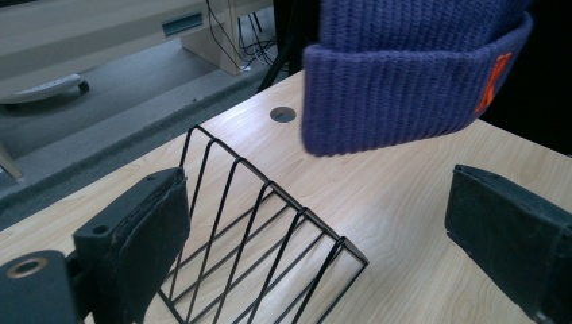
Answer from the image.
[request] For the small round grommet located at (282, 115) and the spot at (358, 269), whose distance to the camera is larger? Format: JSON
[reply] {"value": "small round grommet located at (282, 115)"}
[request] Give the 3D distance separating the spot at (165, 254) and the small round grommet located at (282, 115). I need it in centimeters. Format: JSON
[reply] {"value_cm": 47.9}
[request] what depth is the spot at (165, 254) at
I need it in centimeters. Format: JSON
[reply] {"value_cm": 7.9}
